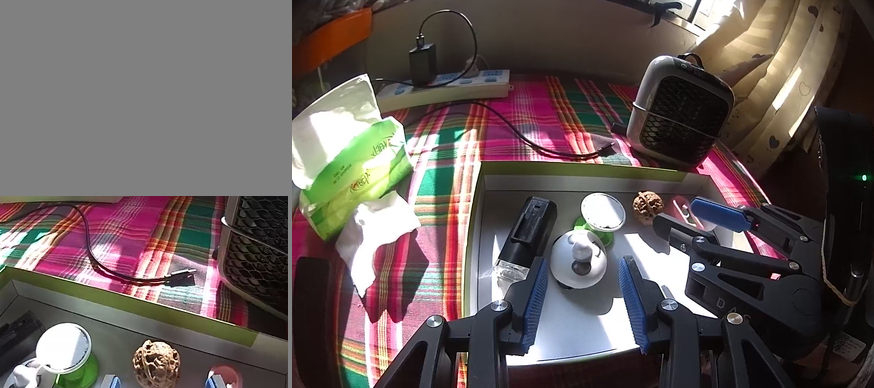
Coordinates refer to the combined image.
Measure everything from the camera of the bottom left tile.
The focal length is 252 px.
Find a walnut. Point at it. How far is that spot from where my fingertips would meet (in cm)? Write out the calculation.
Where the fingertips would meet: at (162, 387), depth ~ 12.9 cm
Walnut: at (156, 365), depth ~ 14.1 cm
Forward = object depth - fingertip depth = 14.1 - 12.9 = 1.2 cm
Right of the fingertips ~ -0.3 cm
Down from the fingertips ~ -1.0 cm
Straight-line distance = sqrt(forward**2 + right**2 + down**2) = sqrt(1.2**2 + (-0.3)**2 + (-1.0)**2) = 1.6 cm
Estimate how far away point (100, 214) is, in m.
0.303
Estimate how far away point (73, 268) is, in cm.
23.2
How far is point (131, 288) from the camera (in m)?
0.214
